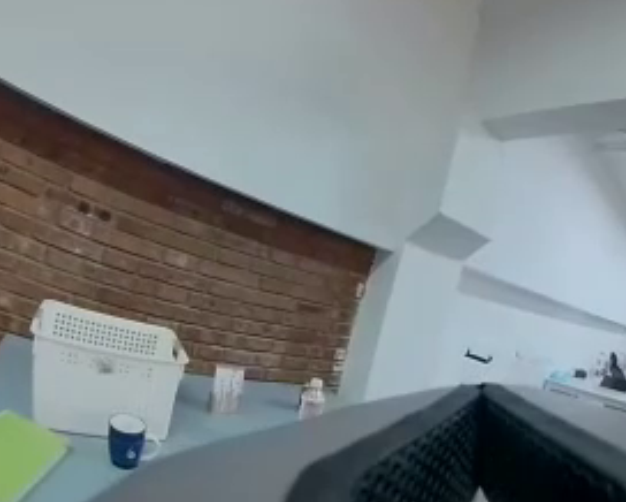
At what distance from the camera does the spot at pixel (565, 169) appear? 2.2 m.
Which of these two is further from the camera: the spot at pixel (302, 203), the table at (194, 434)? The spot at pixel (302, 203).
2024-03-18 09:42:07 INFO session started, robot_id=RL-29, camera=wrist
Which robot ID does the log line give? RL-29
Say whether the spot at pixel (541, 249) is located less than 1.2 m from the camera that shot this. No.
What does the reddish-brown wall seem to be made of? Brick
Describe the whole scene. A tilted view shows a table holding a white plastic basket, a blue mug, a flat green item, a small carton-like box and a small bottle. Behind it are a brick section and large white walls, with more items on a surface far off to the right. A dark, blurry part of the gripper fills the bottom of the view.
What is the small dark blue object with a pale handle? It is a mug.
